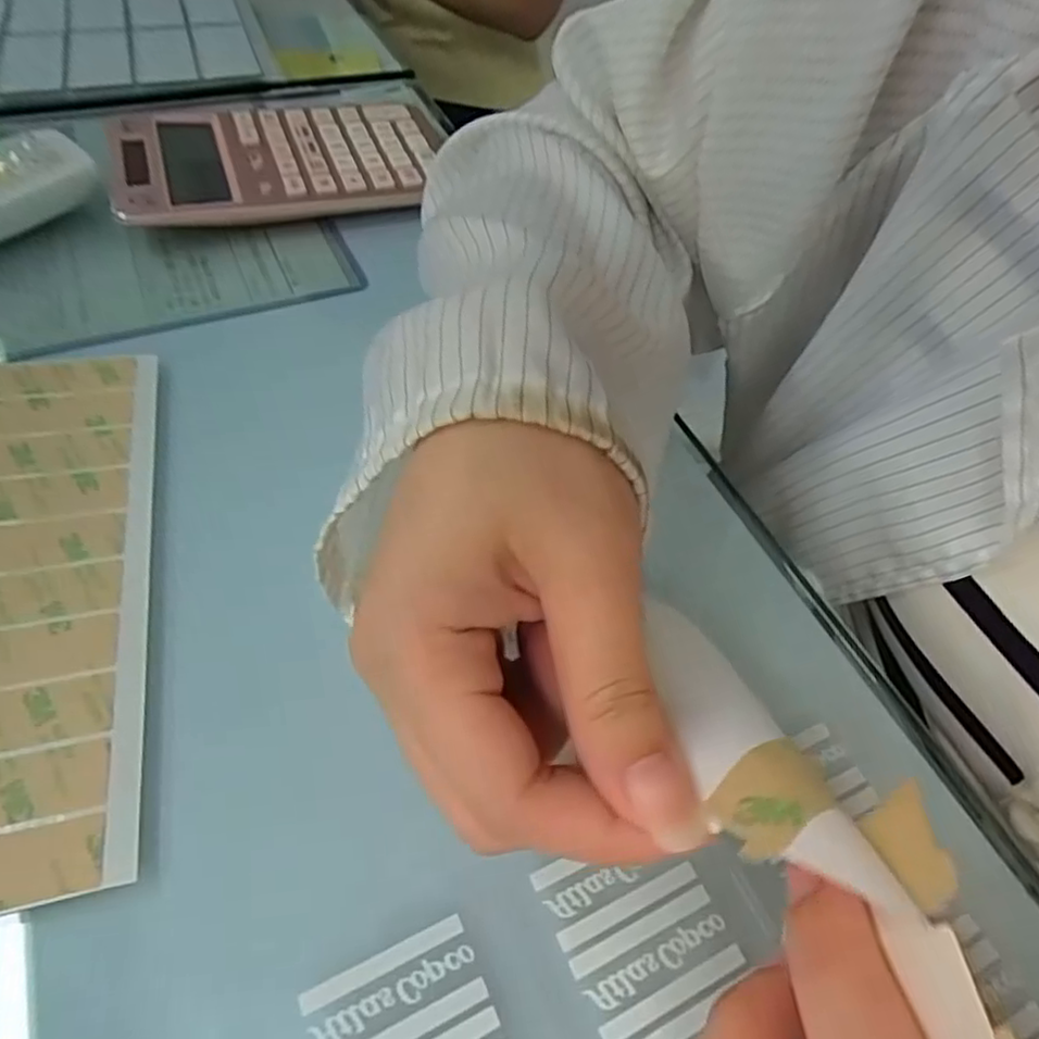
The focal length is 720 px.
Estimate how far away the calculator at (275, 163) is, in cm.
41.1
